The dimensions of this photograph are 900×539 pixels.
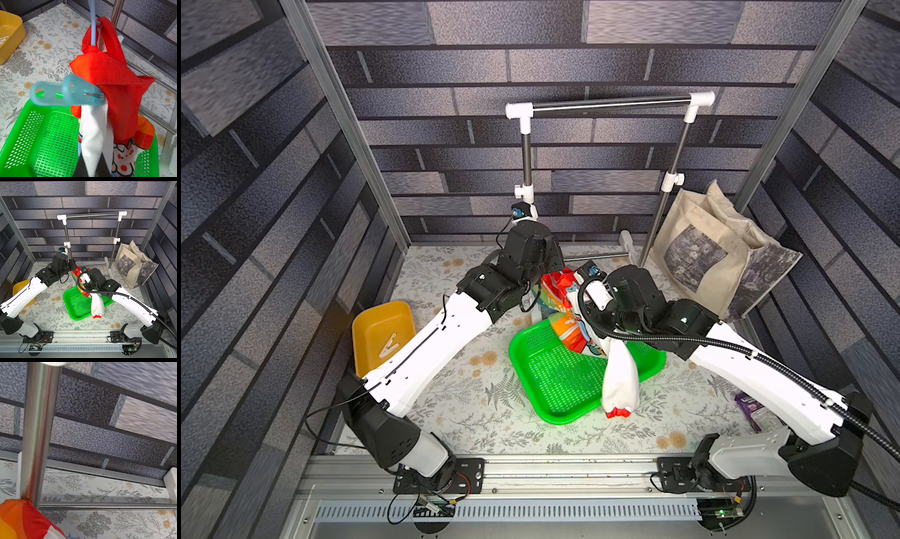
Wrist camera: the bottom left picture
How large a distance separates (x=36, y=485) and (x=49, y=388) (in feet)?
0.37

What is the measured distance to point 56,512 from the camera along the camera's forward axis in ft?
1.65

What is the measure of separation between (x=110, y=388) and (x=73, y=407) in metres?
0.09

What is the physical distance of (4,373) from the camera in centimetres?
47.4

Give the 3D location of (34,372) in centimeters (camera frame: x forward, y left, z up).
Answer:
(17.7, 3.2, 4.7)

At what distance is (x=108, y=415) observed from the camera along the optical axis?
521mm

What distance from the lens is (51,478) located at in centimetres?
55.4

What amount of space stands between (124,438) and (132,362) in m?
0.18

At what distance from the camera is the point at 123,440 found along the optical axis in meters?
0.57

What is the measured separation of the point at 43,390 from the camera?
0.19m

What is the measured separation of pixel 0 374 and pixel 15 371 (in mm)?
27

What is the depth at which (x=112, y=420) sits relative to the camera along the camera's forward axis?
0.53 metres

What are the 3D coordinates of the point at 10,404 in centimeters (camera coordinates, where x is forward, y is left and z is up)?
(51.7, 13.9, 7.7)

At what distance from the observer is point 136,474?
64.0cm

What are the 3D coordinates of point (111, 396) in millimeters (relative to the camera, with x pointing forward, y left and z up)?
(491, -52, 100)

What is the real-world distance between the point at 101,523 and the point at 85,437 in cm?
19.0

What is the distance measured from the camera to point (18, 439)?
1.891 feet

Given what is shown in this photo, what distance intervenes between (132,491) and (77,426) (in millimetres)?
197
